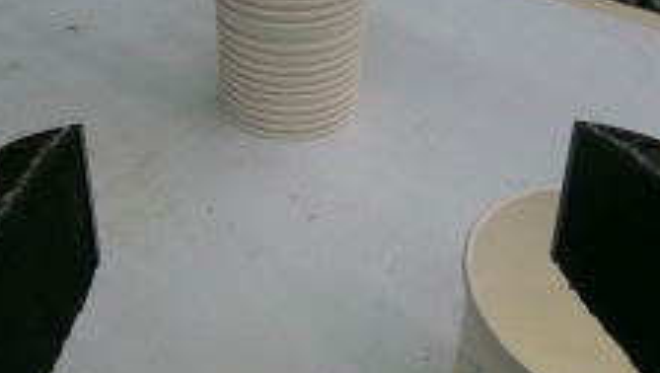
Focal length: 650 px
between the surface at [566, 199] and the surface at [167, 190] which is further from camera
the surface at [167, 190]
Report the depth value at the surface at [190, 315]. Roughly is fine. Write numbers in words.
twenty-three centimetres
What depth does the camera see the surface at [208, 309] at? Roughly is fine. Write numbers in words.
twenty-four centimetres
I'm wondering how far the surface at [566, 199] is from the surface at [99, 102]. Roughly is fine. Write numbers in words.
twenty-eight centimetres
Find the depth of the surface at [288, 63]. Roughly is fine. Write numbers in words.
twenty-nine centimetres
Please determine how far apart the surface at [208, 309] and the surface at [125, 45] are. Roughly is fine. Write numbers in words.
twenty-one centimetres
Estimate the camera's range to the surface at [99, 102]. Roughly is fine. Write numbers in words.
thirty-three centimetres
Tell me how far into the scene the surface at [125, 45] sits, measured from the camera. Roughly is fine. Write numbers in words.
thirty-eight centimetres
